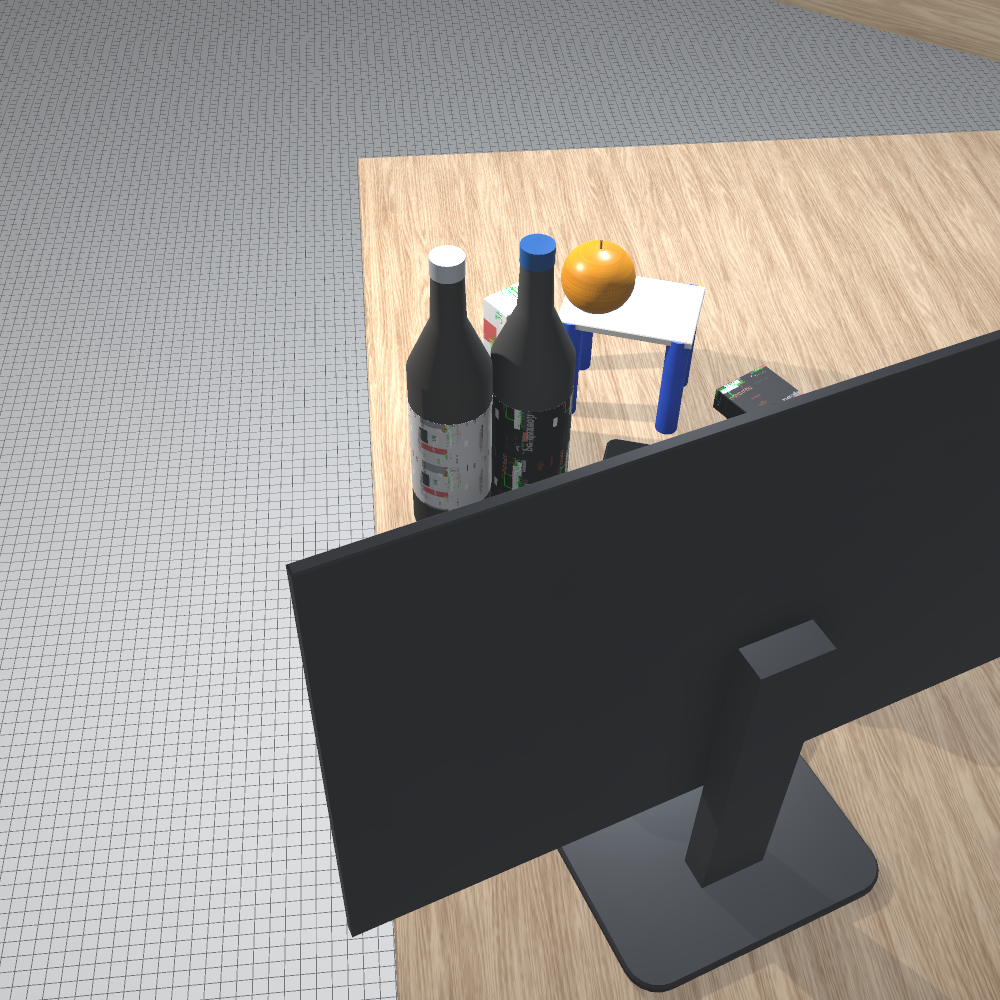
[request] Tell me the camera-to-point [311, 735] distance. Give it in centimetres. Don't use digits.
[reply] one hundred eighty-one centimetres
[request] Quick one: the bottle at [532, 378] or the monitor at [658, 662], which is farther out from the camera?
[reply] the bottle
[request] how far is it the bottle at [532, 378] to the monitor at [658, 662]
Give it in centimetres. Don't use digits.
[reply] forty centimetres
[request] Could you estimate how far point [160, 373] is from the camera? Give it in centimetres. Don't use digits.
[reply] two hundred thirty-seven centimetres
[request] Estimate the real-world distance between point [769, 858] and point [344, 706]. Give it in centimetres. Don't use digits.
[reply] forty-seven centimetres
